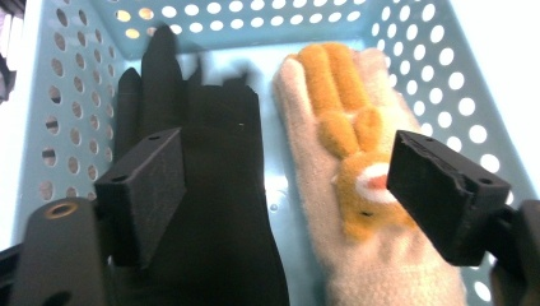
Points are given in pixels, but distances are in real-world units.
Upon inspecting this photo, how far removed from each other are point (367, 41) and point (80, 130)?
207 millimetres

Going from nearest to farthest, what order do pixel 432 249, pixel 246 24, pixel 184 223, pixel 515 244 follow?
pixel 515 244 → pixel 432 249 → pixel 184 223 → pixel 246 24

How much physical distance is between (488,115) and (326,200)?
0.086 meters

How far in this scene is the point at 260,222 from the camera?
6.77 inches

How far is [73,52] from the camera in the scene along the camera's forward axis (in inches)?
5.52

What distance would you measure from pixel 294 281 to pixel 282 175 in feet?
0.218

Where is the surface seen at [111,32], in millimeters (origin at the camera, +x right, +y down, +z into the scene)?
(-107, -81, 184)

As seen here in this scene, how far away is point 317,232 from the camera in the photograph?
0.149 meters

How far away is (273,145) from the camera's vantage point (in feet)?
0.635

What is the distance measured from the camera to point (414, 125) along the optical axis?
168 millimetres

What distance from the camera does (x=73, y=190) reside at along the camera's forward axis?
5.05 inches

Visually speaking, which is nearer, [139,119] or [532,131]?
[139,119]

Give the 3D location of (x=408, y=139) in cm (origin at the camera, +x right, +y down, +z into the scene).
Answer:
(4.8, -0.5, 9.5)

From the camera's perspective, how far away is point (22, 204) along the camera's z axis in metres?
0.097

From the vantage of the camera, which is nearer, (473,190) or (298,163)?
(473,190)

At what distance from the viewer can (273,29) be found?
209 mm

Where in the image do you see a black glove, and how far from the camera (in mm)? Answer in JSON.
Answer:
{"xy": [223, 191], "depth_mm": 175}

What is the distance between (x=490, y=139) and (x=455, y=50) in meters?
0.050
